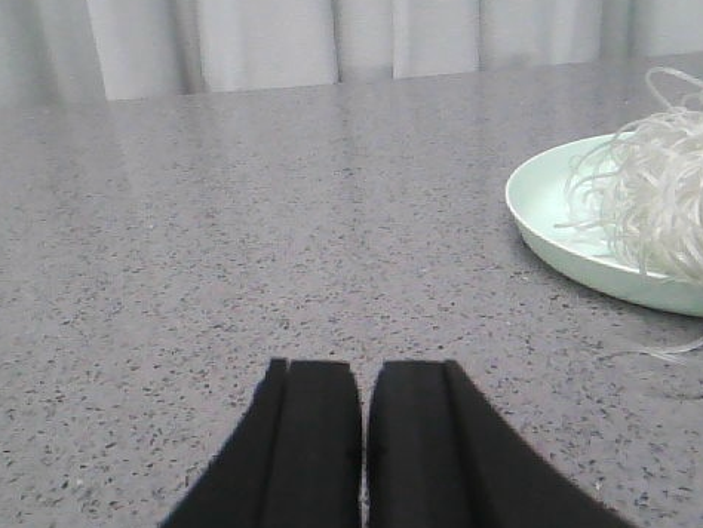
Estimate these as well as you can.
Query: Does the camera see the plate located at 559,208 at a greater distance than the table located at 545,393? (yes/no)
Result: Yes
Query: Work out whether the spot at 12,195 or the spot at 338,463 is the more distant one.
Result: The spot at 12,195 is the farther one.
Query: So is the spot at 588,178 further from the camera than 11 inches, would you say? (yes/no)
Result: Yes
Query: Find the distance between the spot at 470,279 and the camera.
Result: 12.5 inches.
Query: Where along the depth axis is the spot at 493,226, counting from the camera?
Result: It's roughly 14.4 inches from the lens.
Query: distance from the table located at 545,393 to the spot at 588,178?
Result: Approximately 7.0 inches.
